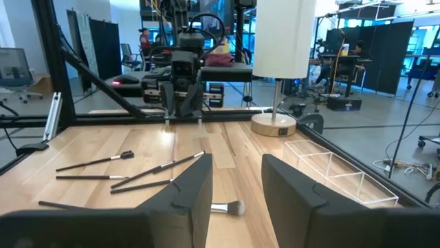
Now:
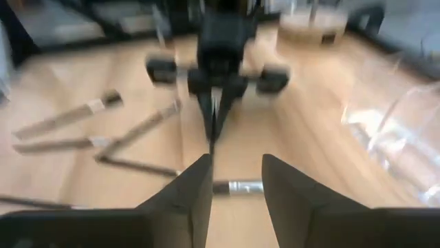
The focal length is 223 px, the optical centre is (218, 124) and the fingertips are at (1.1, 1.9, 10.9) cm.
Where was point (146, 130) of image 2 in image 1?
[149, 174]
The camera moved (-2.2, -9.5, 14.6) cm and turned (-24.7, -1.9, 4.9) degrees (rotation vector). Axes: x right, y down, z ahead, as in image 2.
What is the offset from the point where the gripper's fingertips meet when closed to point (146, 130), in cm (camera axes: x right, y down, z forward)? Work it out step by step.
Match in image 1: (149, 174)
Lens distortion: small
With the camera's turn undone = (149, 174) rotated by (24.7, 1.9, -4.9) degrees = (158, 82)
Disparity in y = 82 - 130 = -48 px
Pixels from centre = 82 - 124 = -42 px
Depth = (focal length * move down - pixels from centre * move ahead) / disparity = (223 * (-9.5) - (-42) * 14.6) / (-48) = (-2118.5 - (-613.2)) / (-48) = -1505.3 / (-48) = 31.4 cm
Right of the camera = (x - centre x) * depth / focal length = (146 - 218) * 31.4 / 223 = -10.1 cm
Down from the camera = (y - centre y) * depth / focal length = (130 - 124) * 31.4 / 223 = 0.8 cm
Offset = (right, down, depth) - fingertips = (-10.1, 0.8, 31.4) - (1.1, 1.9, 10.9) = (-11.2, -1.1, 20.5) cm
Would the fingertips close on that exact spot? no
